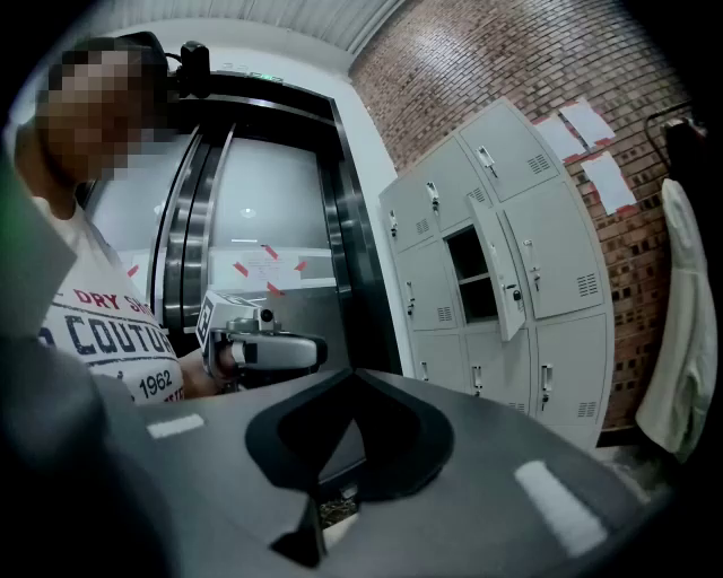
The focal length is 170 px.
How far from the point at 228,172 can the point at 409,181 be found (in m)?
1.082

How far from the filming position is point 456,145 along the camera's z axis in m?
0.595

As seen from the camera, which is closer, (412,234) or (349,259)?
(412,234)

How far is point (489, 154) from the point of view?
495mm

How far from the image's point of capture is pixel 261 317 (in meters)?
0.192

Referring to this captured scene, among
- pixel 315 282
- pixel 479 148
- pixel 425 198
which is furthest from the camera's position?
pixel 315 282

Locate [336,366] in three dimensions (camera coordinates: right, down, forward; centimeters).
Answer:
(-14.1, 44.2, 88.3)

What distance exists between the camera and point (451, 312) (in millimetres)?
726

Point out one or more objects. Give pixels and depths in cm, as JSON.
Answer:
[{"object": "door", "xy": [504, 285], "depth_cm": 40.6}]

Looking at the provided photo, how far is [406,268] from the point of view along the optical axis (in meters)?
0.927

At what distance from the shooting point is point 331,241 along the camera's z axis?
1.051m

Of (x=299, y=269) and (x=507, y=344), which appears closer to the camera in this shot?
(x=507, y=344)

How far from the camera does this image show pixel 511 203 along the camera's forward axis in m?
0.475

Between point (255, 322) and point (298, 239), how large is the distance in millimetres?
853

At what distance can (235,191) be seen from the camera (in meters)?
0.774

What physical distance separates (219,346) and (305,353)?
0.111m

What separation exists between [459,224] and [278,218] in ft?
3.101

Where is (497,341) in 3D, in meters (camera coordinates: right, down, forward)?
(0.543, 0.221, 0.559)
